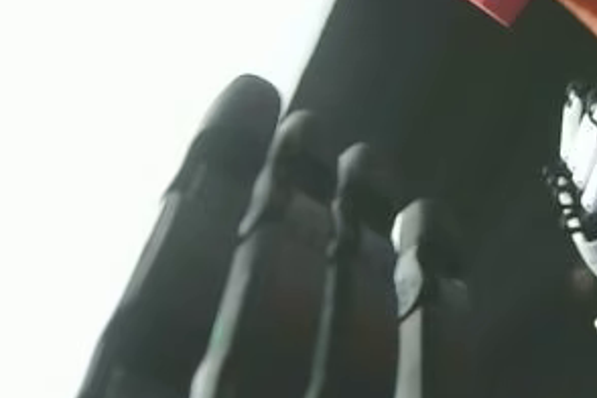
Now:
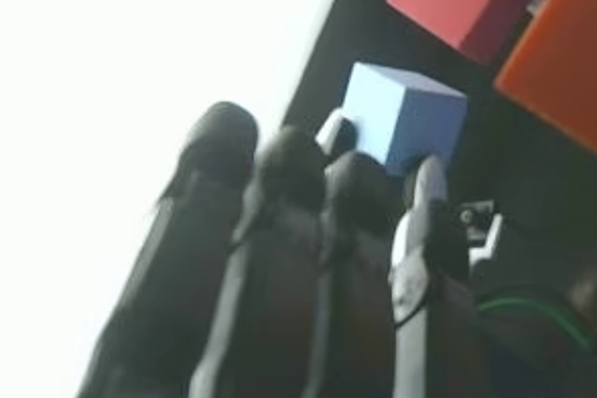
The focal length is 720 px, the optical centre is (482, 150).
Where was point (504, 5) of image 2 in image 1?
out of view
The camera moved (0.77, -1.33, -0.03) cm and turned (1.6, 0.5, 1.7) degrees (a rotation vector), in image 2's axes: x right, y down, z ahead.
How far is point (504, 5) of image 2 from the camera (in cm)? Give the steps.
Match in image 1: out of view, so can't triangulate
Depth by eye: about 43.1 cm
